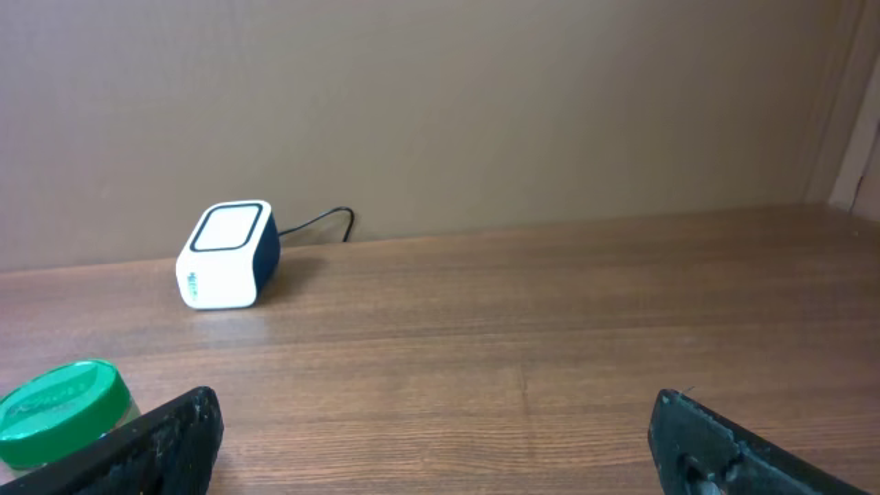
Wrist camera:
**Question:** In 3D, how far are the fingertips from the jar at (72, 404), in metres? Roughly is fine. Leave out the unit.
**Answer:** 0.27

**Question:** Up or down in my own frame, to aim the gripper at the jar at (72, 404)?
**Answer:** down

